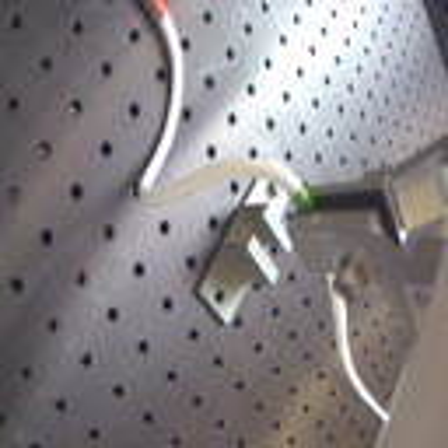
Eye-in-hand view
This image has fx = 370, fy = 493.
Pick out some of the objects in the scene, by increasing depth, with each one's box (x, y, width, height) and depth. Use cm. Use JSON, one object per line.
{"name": "white cable", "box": [140, 0, 46, 189], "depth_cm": 20.7}
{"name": "silver metal bracket", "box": [200, 178, 94, 148], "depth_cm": 22.2}

